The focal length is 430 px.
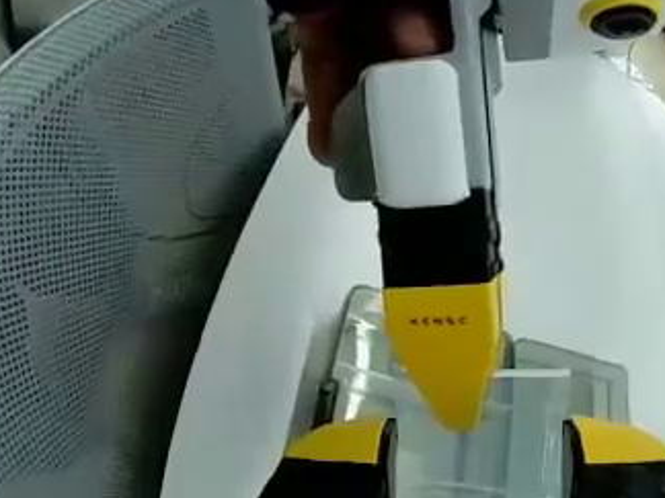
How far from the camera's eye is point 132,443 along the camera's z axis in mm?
240

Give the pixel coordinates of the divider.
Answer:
[518, 417]

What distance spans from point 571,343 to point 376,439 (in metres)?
0.314

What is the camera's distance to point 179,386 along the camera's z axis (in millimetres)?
278

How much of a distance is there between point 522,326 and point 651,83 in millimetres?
3290

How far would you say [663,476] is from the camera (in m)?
0.060

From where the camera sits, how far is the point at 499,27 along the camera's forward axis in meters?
0.118

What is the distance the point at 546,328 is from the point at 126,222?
336mm

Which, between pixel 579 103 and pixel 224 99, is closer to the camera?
pixel 224 99

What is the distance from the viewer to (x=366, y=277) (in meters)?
0.322

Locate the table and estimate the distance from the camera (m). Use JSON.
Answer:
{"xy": [637, 222], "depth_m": 0.438}

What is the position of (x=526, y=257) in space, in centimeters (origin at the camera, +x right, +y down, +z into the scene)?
(17.6, 0.8, 36.7)

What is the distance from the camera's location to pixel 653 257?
1.370ft

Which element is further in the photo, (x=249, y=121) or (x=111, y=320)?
(x=249, y=121)

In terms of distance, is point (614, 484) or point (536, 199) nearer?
point (614, 484)

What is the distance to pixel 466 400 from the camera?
0.344 ft

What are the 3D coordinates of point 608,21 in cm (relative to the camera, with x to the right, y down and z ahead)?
(7.8, -7.0, 9.7)

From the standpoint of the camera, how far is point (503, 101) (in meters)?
0.473

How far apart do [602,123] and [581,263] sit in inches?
11.16
